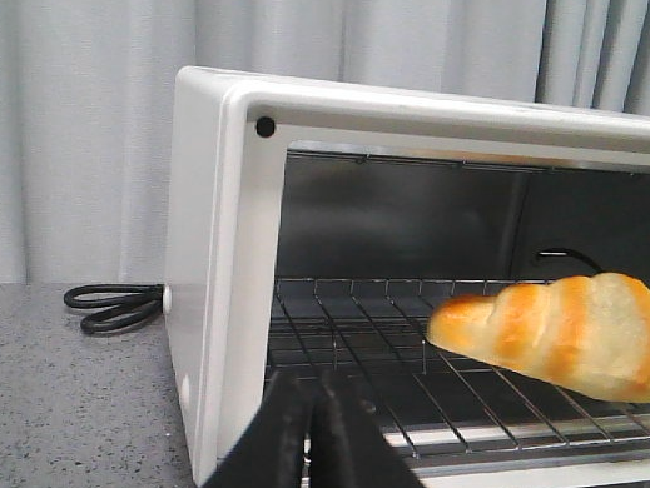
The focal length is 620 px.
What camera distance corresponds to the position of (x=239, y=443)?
0.085m

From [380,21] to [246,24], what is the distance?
0.125 metres

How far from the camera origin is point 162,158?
1.913 ft

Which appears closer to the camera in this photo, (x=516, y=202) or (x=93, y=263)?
(x=516, y=202)

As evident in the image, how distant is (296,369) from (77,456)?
0.451 feet

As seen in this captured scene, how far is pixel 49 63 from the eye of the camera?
54.6 cm

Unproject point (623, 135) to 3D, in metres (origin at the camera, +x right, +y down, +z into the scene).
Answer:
(0.136, -0.050, 0.287)

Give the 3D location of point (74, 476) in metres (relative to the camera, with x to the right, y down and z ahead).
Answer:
(-0.138, 0.128, 0.341)

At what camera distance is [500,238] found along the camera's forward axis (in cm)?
53.6

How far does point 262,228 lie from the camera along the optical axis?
0.251 metres

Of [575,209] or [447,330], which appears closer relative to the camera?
[447,330]

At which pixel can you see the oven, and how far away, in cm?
(223, 278), 25.1 cm

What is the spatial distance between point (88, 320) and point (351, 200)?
0.245 m

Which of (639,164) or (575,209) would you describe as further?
(575,209)

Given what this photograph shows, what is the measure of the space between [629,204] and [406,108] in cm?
26.7

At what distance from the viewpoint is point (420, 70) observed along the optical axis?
603mm

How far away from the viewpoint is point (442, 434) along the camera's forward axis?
13.02 inches

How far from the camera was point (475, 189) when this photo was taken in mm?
519
